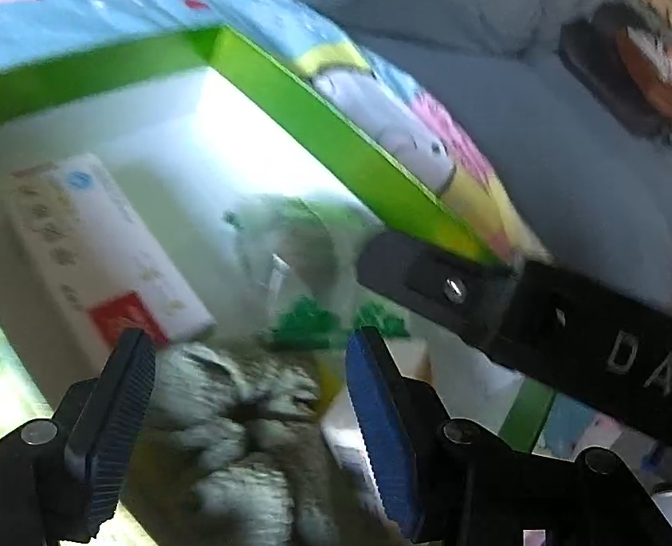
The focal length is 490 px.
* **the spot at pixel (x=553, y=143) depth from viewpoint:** 64 cm
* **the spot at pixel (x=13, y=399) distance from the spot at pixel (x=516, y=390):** 24 cm
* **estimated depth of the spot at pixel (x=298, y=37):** 46 cm
